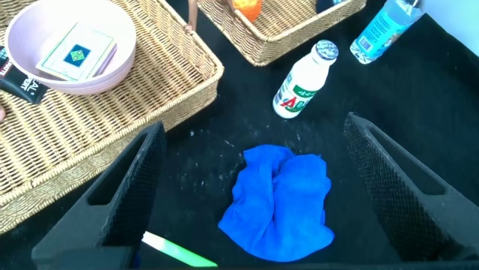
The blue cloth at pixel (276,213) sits 30.9 cm from the camera.
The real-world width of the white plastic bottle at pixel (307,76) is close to 4.8 cm.
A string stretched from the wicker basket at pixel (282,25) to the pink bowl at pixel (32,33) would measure 42.6 cm.
